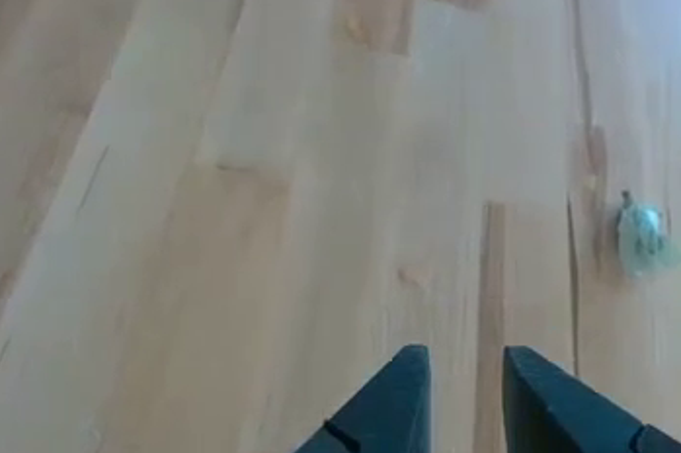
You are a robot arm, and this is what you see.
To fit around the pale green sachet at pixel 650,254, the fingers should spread 22 mm.
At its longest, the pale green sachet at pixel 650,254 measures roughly 35 mm.
